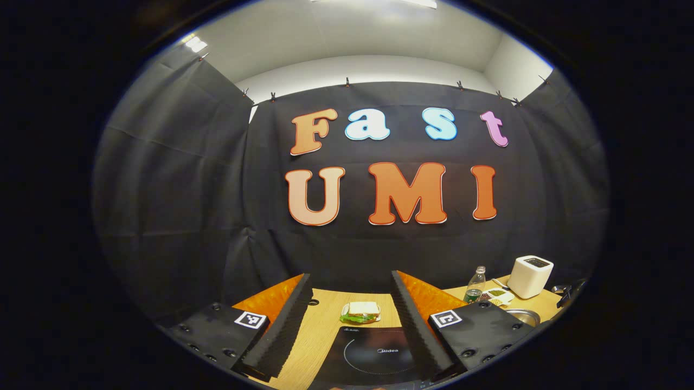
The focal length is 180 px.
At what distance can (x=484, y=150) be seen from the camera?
2.206 ft

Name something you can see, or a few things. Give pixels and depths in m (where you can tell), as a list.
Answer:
- plate (377, 316): 0.429 m
- plastic water bottle (475, 284)
- white toaster (530, 276)

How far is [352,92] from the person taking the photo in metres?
0.95

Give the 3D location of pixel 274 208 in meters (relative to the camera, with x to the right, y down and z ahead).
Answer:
(-0.378, 0.074, 0.842)

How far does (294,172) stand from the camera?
845mm

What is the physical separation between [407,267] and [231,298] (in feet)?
2.79

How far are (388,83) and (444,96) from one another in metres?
0.40

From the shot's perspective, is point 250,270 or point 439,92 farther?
point 439,92

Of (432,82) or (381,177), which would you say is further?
(432,82)

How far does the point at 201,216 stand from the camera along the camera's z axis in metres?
0.56

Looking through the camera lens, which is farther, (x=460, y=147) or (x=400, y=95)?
(x=400, y=95)

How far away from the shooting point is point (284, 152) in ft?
2.96

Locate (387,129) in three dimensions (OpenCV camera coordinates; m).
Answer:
(0.214, -0.398, 0.814)

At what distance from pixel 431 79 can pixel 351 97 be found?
2.275 feet

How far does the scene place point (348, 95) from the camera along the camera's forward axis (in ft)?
3.12

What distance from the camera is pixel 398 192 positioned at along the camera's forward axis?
28.78 inches

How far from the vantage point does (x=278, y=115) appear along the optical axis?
3.323 ft

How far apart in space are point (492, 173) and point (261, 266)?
1321 mm
